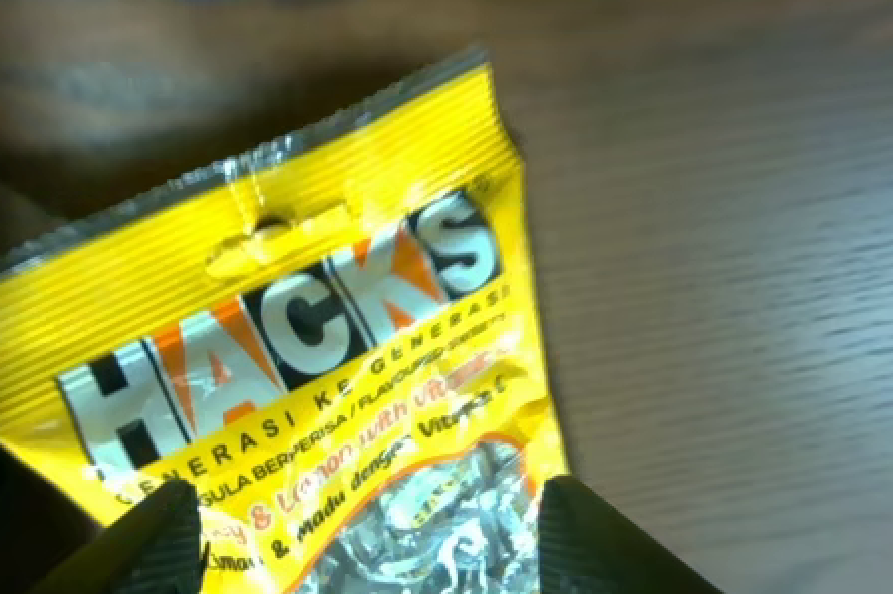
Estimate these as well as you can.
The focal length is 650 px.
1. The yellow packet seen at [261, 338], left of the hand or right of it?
left
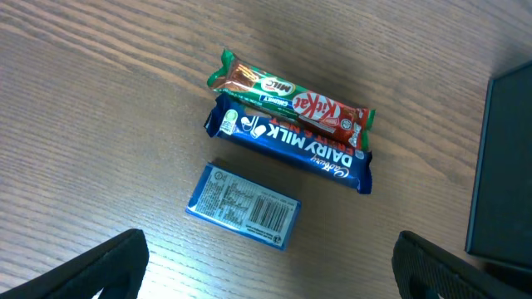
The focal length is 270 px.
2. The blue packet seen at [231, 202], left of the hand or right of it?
left
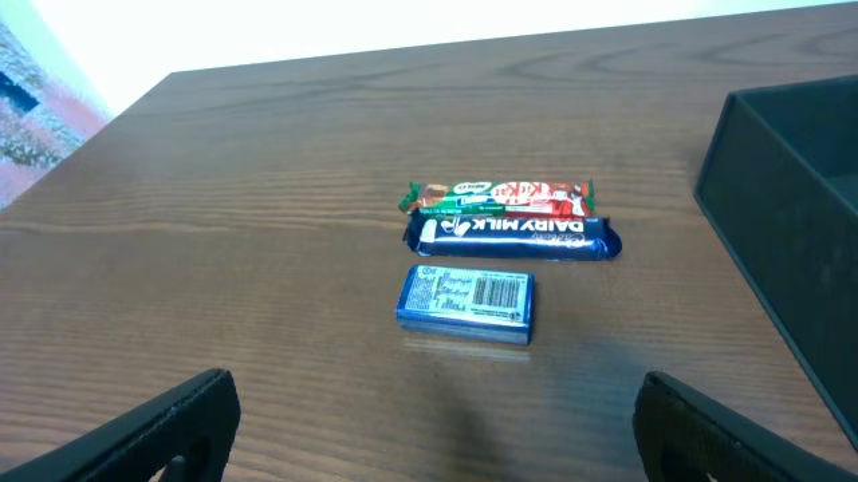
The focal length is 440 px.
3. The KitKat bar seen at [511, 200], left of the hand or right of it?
right
